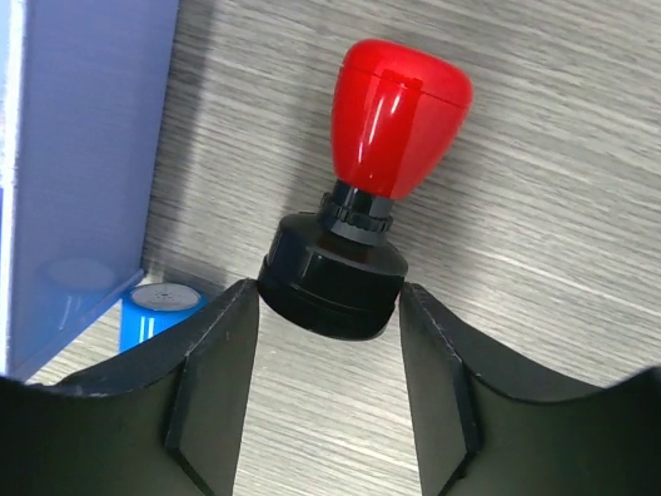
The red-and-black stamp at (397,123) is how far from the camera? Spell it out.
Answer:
twelve centimetres
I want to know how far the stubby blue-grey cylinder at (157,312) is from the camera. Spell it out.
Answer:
fifteen centimetres
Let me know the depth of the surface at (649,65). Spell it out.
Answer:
thirteen centimetres
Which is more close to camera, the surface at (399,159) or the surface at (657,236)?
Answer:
the surface at (399,159)
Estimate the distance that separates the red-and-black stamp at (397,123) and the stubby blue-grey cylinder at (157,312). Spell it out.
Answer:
nine centimetres
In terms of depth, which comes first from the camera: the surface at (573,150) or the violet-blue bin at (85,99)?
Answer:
the violet-blue bin at (85,99)
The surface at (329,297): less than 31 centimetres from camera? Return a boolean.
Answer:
true
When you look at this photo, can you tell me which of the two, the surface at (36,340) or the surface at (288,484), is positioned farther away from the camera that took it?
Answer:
the surface at (288,484)
